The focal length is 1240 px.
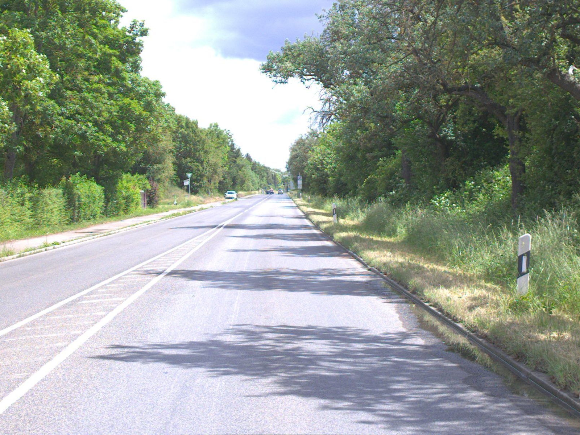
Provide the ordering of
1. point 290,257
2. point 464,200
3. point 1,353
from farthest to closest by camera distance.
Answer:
point 464,200, point 290,257, point 1,353

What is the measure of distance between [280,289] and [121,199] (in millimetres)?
57812

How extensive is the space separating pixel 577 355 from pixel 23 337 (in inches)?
239

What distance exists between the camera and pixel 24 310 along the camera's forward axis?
653 inches

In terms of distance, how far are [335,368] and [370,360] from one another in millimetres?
573

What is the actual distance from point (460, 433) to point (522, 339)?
3551 millimetres

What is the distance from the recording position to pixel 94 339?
1290 cm

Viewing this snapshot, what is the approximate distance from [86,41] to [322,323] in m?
38.1

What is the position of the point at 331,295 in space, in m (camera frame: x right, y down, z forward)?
(0.63, 1.18, 18.85)

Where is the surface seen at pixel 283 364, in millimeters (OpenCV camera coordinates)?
(-61, 1306, 11083)

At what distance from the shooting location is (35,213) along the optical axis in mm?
51569

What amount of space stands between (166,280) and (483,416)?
43.9ft

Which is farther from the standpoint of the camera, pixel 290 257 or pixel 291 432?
pixel 290 257

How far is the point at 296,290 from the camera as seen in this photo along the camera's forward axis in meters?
19.4

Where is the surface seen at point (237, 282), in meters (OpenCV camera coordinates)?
(-0.89, 1.11, 21.14)

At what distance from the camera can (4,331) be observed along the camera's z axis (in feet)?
45.7

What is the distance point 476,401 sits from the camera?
9.30m

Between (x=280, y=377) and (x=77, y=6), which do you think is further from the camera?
(x=77, y=6)

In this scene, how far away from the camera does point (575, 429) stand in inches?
361

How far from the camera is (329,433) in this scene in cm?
803

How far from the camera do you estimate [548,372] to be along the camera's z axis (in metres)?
10.2

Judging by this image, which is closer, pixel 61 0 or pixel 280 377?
pixel 280 377

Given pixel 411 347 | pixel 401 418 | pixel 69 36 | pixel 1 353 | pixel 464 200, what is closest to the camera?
pixel 401 418
